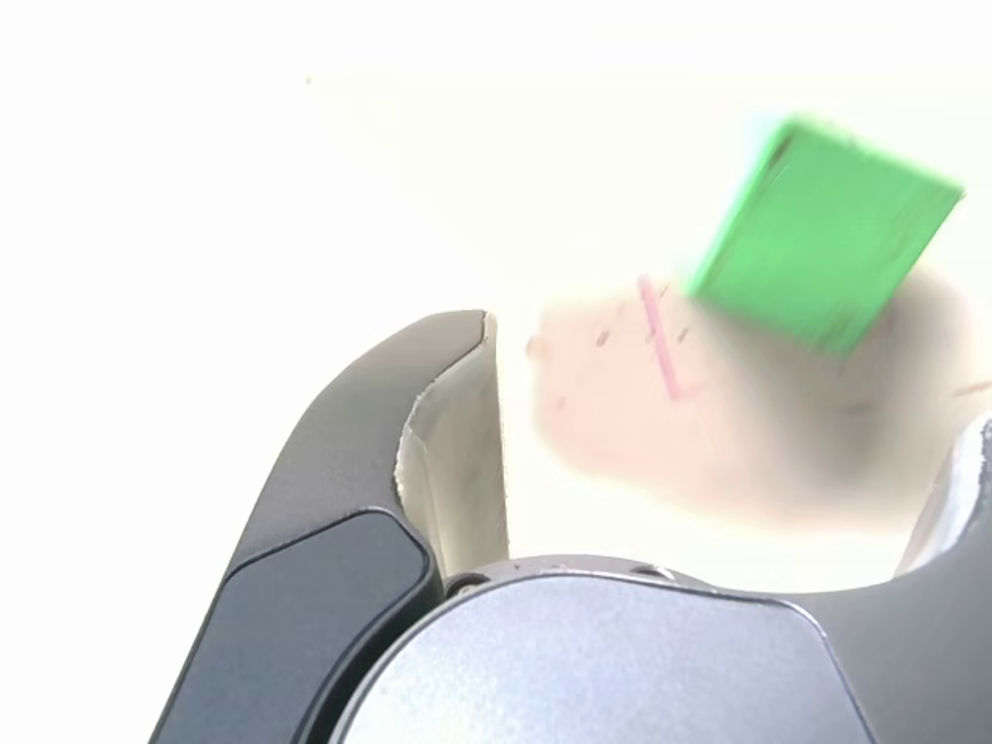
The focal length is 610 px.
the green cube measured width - 4.0cm
